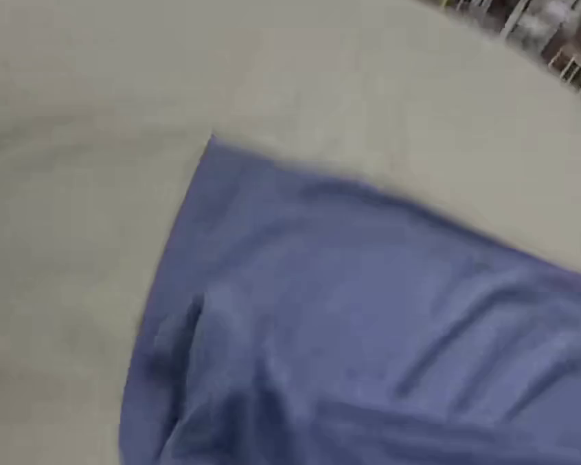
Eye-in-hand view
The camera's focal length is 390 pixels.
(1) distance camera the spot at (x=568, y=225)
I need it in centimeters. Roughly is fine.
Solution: 47 centimeters
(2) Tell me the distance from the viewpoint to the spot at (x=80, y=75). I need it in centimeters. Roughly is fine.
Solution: 36 centimeters
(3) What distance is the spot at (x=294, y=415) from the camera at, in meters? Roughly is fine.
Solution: 0.22 meters
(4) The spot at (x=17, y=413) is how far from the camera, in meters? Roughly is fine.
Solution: 0.16 meters
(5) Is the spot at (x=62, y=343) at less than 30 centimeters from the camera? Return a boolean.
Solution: True
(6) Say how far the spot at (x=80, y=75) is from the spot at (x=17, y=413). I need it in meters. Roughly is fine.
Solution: 0.34 meters
